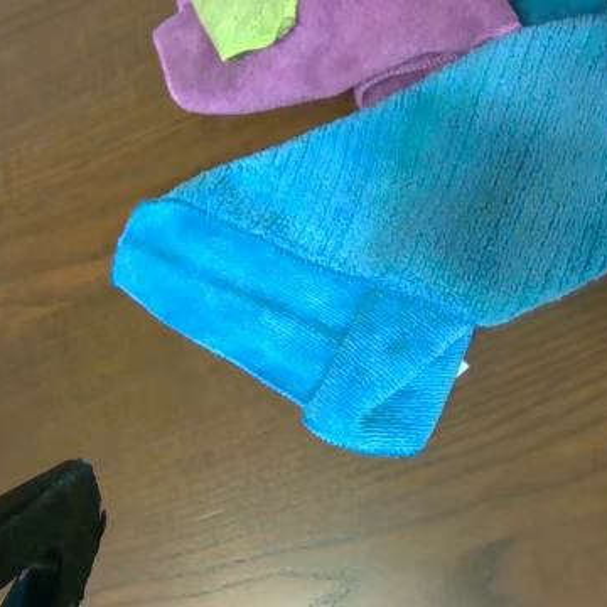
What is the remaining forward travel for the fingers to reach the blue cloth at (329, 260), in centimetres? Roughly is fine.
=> 18
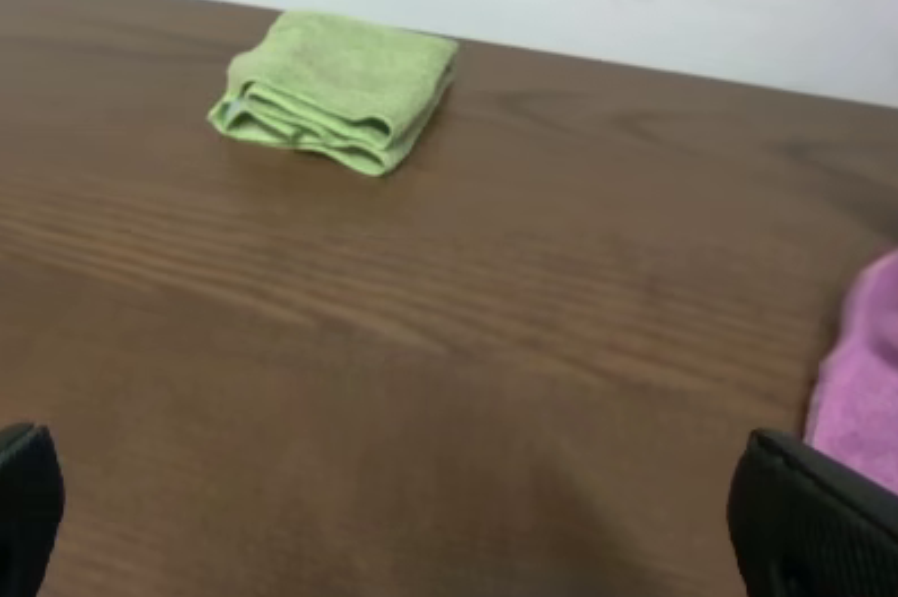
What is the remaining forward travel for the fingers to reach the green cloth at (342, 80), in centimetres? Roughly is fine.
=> 39
